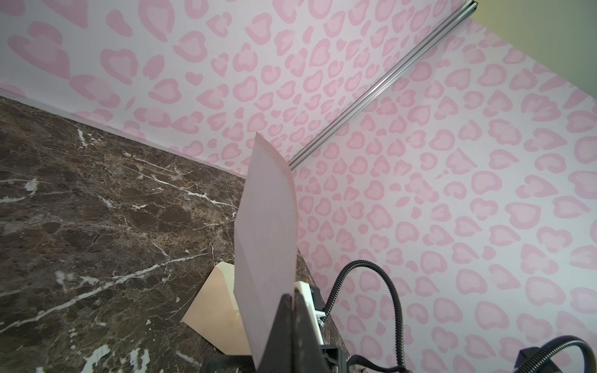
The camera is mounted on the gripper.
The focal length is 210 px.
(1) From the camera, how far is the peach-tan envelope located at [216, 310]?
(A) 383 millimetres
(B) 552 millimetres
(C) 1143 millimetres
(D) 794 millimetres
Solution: (A) 383 millimetres
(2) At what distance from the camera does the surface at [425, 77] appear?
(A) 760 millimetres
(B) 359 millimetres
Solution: (A) 760 millimetres
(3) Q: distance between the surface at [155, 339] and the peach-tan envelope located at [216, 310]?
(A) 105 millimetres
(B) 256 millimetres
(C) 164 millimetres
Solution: (A) 105 millimetres
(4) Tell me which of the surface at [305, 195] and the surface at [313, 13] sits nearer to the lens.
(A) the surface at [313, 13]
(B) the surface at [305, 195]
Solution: (A) the surface at [313, 13]
